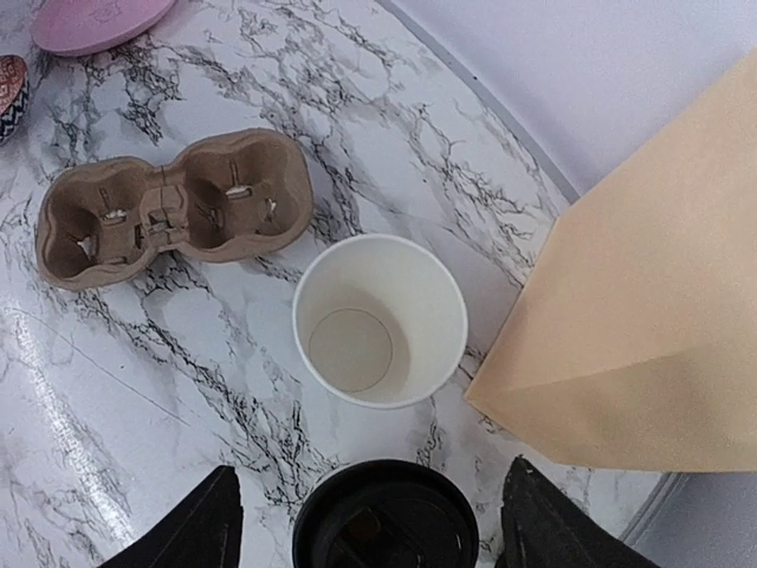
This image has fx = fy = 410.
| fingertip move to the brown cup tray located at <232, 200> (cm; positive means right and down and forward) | (-11.1, -0.9, 25.1) |
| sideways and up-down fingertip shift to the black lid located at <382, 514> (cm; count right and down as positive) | (0.5, 6.9) |
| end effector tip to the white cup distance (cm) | 21.0 |
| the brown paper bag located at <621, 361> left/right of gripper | right |
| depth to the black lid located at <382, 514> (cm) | 15.4 |
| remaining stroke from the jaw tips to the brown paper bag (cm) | 5.4 |
